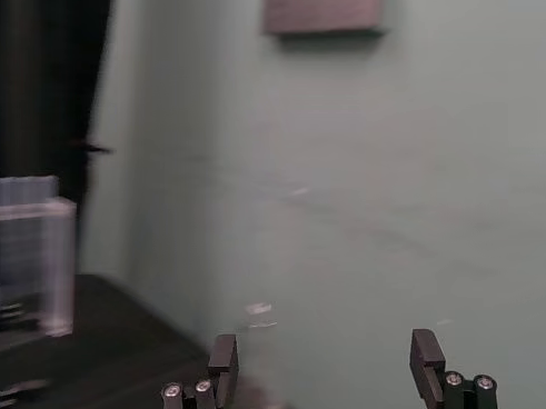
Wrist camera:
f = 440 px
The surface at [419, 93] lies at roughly 63.6 cm from the camera.
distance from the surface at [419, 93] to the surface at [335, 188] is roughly 20.2 cm
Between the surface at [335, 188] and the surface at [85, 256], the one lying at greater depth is the surface at [85, 256].
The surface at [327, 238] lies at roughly 74.2 cm from the camera.
